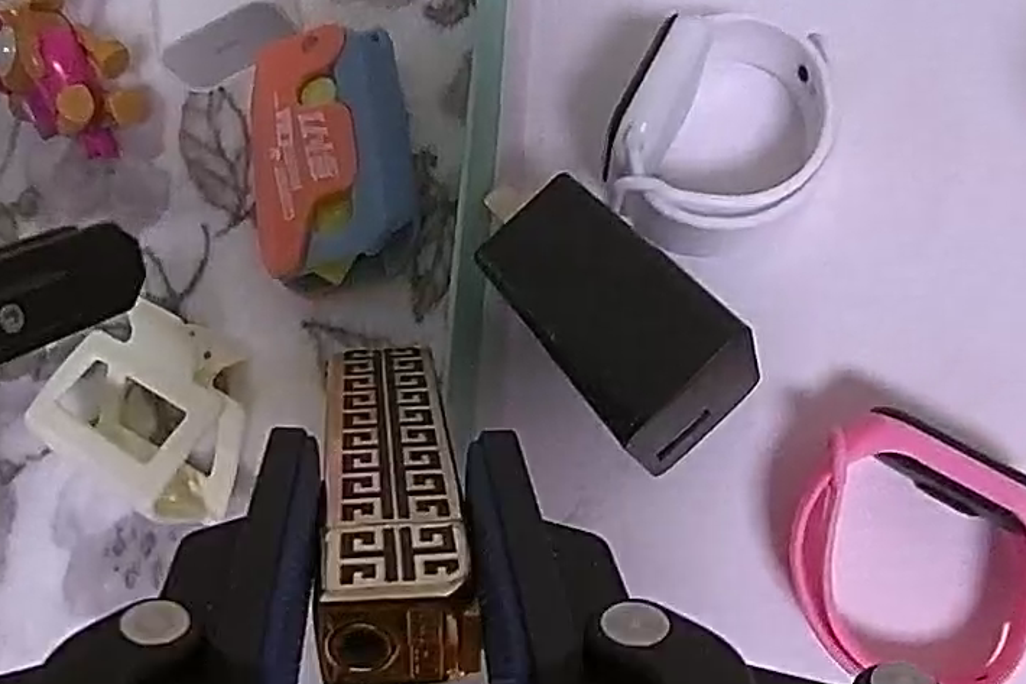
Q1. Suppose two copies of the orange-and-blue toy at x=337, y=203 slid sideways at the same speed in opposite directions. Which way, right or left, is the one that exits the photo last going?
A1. Right

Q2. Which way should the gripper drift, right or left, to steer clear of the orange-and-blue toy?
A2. Right

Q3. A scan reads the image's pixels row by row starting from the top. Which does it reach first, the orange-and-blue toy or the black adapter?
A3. The orange-and-blue toy

